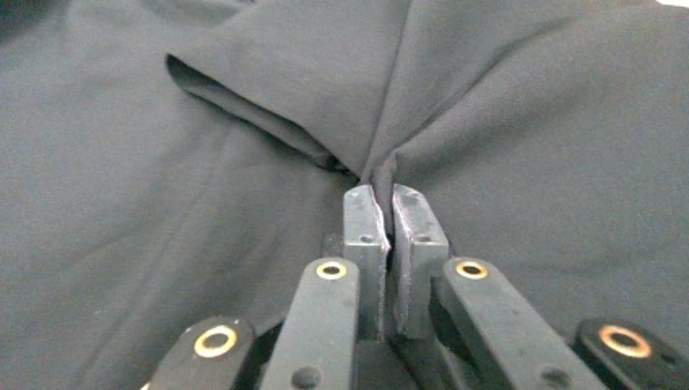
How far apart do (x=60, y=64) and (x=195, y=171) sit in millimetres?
112

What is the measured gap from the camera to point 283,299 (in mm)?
103

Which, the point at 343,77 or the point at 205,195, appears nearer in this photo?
the point at 205,195

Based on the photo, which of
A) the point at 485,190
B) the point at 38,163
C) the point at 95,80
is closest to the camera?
the point at 485,190

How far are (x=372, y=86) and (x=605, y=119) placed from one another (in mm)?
101

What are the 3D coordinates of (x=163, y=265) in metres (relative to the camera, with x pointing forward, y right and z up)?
(0.122, -0.063, -0.024)

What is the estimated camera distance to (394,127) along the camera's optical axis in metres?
0.131

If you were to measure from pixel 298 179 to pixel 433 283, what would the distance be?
72 mm

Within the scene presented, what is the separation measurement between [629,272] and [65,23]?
0.908ft

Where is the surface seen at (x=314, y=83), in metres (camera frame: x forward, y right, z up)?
(0.154, -0.013, 0.049)

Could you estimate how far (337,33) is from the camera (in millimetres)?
180

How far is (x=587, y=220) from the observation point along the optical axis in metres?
0.115

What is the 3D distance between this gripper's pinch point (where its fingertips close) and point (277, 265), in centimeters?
3.7

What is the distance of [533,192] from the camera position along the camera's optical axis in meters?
0.124

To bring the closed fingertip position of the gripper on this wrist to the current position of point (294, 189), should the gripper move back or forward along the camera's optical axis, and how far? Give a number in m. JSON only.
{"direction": "forward", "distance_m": 0.021}

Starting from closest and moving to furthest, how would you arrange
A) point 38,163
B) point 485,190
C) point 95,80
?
point 485,190
point 38,163
point 95,80

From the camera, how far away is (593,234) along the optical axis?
11.0 cm

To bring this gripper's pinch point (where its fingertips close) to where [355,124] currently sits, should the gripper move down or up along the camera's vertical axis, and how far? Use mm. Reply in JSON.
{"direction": "up", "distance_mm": 36}

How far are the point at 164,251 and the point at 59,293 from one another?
0.036 meters

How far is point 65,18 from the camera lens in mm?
192

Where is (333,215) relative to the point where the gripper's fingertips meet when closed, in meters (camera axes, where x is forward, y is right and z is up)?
(0.008, -0.013, 0.001)

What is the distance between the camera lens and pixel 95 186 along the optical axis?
140 millimetres

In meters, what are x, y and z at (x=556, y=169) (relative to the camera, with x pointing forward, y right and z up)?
(0.132, 0.080, 0.010)

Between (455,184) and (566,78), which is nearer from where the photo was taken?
(455,184)

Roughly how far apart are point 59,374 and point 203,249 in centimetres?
5.5

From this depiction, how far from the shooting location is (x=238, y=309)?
0.354 feet
